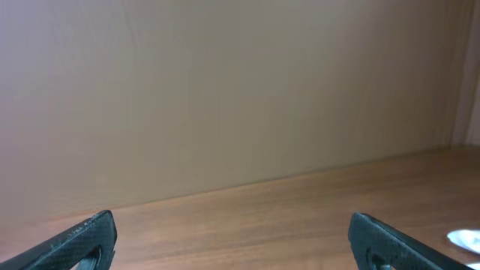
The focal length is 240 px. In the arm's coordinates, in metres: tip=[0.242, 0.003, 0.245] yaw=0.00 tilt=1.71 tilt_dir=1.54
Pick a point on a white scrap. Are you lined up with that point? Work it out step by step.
White scrap: pixel (464, 239)
Going straight down, the gripper lands: below the picture
Error right in the picture ~ 0.287 m
Error up in the picture ~ 0.221 m
Picture right, in the arm's axes = (cos(yaw), sin(yaw)) = (cos(0.00), sin(0.00)) = (1.000, 0.000)
Picture up, in the arm's axes = (-sin(yaw), cos(yaw)) = (0.000, 1.000)
Move = error right * picture right + error up * picture up = 0.287 * (1.000, 0.000) + 0.221 * (0.000, 1.000) = (0.287, 0.221) m
New position = tip + move = (0.242, 0.003) + (0.287, 0.221) = (0.529, 0.224) m
Length of the move = sqrt(0.287**2 + 0.221**2) = 0.362 m
Lined up (within 0.02 m)? 0.362 >= 0.02, so no
